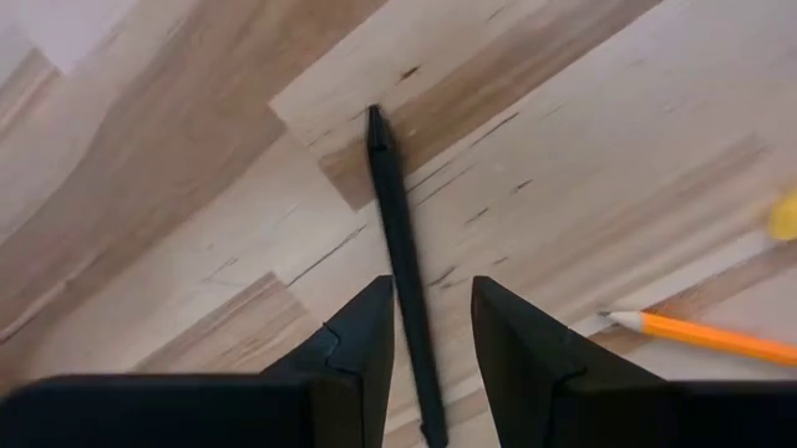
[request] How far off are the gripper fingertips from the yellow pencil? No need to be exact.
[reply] 0.10 m
